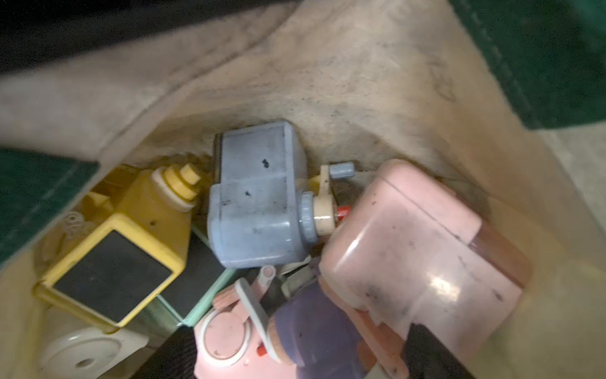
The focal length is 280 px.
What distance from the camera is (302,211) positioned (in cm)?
16.1

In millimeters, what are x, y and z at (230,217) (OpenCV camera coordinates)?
(-41, 15, 160)

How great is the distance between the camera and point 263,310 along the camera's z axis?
0.653ft

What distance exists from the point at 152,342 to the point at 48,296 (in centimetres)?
6.9

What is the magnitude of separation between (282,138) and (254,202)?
0.131 feet

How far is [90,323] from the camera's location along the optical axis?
0.515ft

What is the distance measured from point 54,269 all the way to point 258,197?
0.359ft

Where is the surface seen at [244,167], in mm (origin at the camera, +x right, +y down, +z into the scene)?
(-35, -13, 168)

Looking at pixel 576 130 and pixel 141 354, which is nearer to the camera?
pixel 576 130

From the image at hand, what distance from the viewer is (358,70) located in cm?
12.7

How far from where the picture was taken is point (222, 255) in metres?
0.164

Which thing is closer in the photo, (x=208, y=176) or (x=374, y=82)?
(x=374, y=82)

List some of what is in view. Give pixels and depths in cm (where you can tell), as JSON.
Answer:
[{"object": "flat pink sharpener", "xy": [235, 348], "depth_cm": 19.1}, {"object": "big pink sharpener", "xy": [423, 253]}, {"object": "grey-blue sharpener", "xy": [256, 201], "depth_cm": 16.0}, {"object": "yellow sharpener", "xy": [131, 253], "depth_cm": 14.8}, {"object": "lilac sharpener", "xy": [320, 356]}]

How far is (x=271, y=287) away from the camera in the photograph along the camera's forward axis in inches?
7.78

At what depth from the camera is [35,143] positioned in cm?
5.8

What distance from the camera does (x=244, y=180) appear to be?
0.165 metres

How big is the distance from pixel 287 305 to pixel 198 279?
2.53 inches

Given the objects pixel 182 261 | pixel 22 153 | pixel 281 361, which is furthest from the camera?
pixel 281 361
